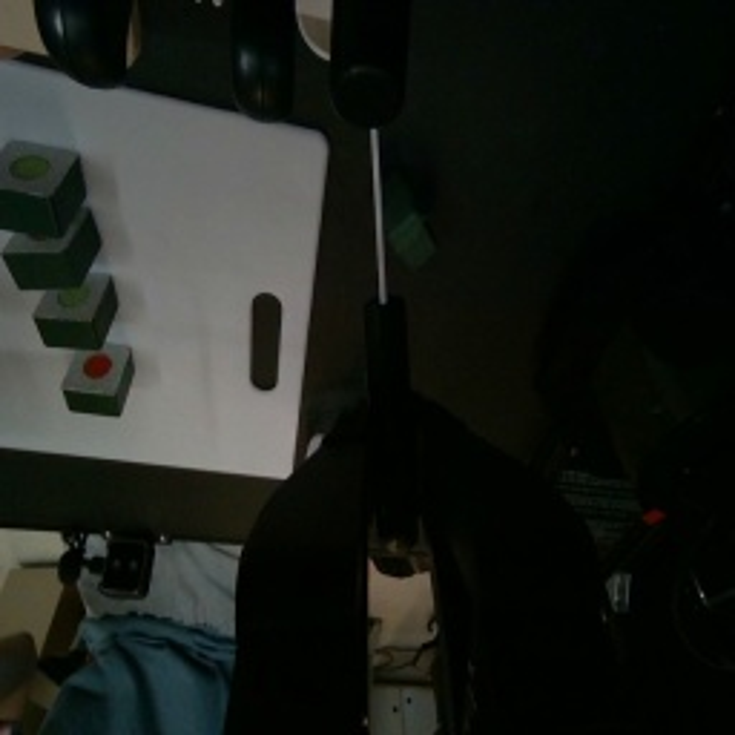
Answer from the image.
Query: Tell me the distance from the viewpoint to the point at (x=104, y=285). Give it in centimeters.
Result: 30.0 cm
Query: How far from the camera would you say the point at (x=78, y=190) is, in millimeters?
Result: 261 mm
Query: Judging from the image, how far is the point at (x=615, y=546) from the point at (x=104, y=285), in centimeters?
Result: 56.5 cm
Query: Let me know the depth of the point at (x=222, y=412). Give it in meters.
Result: 0.392 m
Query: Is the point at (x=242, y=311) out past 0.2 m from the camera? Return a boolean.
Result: true
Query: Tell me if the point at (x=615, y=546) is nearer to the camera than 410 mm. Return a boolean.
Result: false
